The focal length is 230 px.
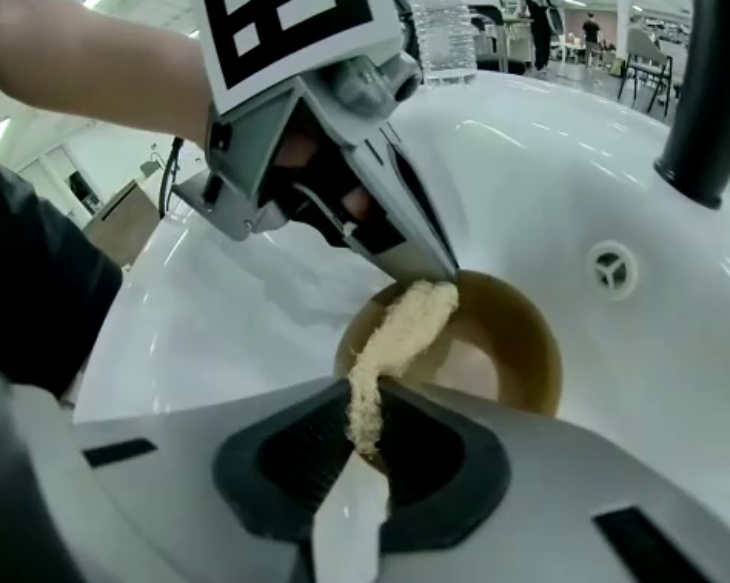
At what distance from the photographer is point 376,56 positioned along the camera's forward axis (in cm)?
6.8

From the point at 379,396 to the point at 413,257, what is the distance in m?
0.065

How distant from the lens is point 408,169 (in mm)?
120

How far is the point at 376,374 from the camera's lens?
0.107 meters

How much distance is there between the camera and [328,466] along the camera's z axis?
3.56 inches

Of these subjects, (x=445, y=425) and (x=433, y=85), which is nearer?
(x=445, y=425)

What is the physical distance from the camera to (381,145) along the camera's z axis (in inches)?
3.49

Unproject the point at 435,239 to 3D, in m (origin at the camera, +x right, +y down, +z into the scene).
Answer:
(0.035, -0.026, 0.109)

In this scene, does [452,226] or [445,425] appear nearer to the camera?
[445,425]

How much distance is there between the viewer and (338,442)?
94 mm

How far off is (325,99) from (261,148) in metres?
0.026

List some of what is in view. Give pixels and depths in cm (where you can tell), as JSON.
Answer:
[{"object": "small brown bowl", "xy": [530, 356]}, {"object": "yellowish scrub sponge", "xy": [402, 333], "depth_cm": 11.5}, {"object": "drain", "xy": [612, 266]}]

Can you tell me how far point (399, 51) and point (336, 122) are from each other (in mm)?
63

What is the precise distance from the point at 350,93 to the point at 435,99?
197 mm

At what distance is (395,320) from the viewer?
117 millimetres

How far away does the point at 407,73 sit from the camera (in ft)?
0.255

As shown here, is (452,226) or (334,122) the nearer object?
(334,122)

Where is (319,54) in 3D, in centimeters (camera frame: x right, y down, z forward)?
(-1.3, -6.3, 4.3)
